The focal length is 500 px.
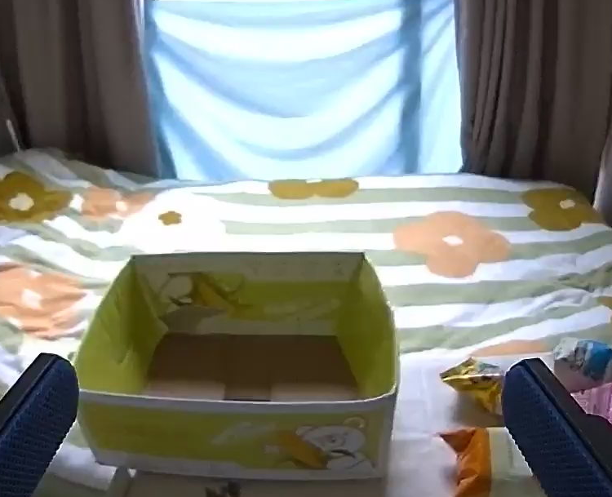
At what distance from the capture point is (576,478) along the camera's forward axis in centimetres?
8.4

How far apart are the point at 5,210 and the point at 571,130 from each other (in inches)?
67.45

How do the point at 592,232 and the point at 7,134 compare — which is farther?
the point at 7,134

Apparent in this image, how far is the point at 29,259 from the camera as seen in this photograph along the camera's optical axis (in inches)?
43.27

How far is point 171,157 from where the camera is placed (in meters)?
1.674

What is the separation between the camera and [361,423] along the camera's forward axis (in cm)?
41.1

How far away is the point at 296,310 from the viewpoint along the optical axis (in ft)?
2.125

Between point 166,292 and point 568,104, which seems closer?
point 166,292

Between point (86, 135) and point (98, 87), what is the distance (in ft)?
0.696

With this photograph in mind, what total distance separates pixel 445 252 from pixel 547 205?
1.396ft

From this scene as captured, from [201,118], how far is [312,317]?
1163 mm

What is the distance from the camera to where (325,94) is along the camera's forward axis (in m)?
1.586

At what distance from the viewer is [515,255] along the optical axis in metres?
1.152

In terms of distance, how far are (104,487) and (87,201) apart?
1.068m

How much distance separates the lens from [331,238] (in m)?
1.251

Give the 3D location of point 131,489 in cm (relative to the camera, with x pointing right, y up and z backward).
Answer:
(-17.8, -25.3, -45.9)

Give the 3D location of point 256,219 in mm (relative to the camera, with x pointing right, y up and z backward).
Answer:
(-131, 79, -1339)

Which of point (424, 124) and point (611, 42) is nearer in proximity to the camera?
point (611, 42)

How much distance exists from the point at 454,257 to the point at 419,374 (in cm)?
61.7

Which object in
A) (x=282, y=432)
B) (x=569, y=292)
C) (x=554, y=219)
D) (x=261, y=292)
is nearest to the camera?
(x=282, y=432)

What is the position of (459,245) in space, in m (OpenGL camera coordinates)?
(0.378, 0.006, -1.208)

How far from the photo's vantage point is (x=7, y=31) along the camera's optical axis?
133.0cm

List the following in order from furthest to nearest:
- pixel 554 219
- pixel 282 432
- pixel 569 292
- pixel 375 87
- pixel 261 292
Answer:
1. pixel 375 87
2. pixel 554 219
3. pixel 569 292
4. pixel 261 292
5. pixel 282 432
